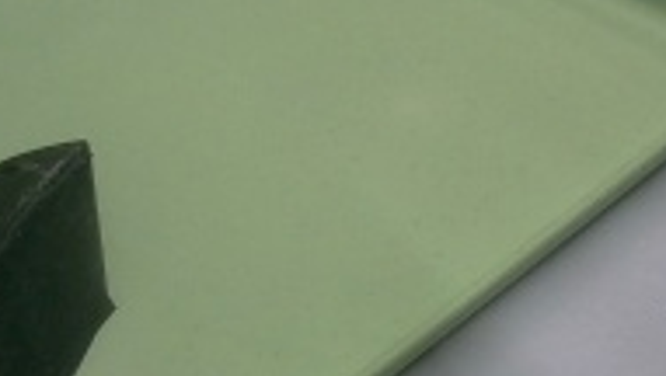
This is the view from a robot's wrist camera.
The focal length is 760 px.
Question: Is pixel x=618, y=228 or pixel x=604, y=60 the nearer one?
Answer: Pixel x=618, y=228

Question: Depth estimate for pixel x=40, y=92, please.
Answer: Approximately 270 millimeters

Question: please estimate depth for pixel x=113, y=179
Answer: Approximately 233 millimeters

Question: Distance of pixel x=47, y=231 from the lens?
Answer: Approximately 88 millimeters

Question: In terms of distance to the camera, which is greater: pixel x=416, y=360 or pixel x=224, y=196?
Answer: Pixel x=224, y=196

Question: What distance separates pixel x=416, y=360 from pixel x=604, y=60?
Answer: Approximately 109 millimeters

